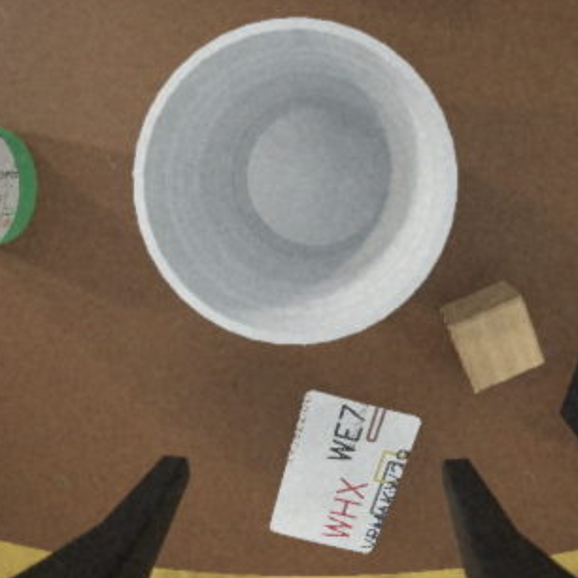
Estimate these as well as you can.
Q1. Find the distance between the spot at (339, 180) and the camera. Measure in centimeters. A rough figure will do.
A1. It's roughly 21 centimeters from the lens.

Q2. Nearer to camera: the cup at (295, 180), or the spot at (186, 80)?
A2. The spot at (186, 80) sits closer.

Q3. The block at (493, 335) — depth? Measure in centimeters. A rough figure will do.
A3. Its depth is about 19 centimeters.

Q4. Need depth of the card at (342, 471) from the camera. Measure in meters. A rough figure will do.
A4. Looks like 0.25 meters.

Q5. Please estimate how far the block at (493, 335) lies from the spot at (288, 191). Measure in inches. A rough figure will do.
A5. It comes to 4 inches.

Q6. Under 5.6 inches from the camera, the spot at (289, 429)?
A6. Nope.

